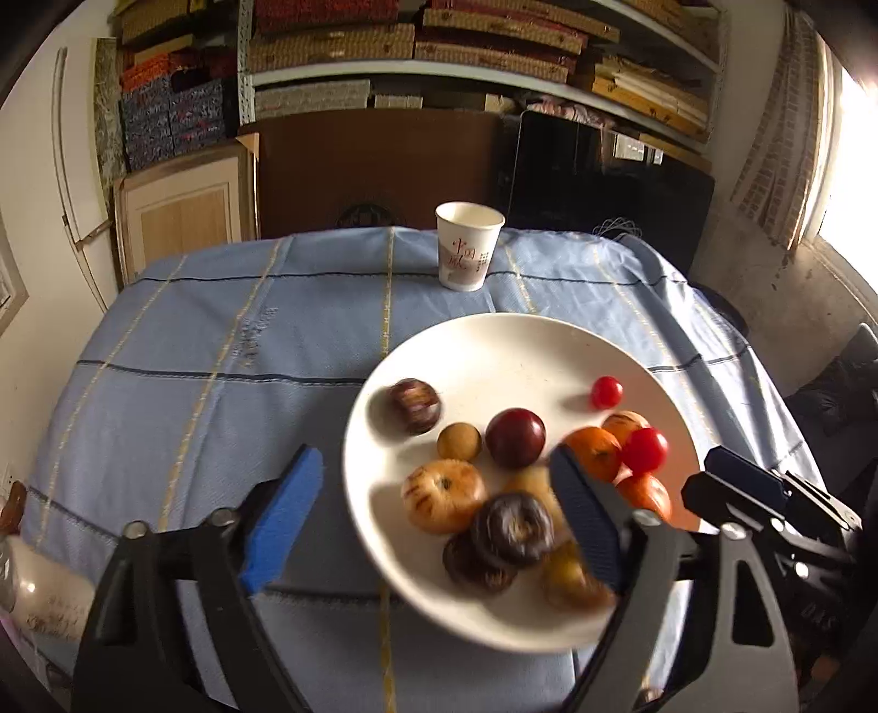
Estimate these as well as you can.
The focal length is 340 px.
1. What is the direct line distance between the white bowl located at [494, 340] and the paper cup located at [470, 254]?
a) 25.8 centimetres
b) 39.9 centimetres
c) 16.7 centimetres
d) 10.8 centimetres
d
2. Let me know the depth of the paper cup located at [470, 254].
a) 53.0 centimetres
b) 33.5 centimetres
b
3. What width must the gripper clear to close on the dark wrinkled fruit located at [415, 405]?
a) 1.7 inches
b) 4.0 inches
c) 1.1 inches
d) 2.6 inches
c
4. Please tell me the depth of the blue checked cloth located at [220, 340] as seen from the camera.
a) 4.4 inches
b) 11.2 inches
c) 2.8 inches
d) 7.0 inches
b
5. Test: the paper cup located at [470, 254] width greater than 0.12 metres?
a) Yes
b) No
b
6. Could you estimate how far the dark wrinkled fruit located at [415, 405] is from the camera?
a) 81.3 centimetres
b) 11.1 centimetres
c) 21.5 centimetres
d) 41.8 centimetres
c
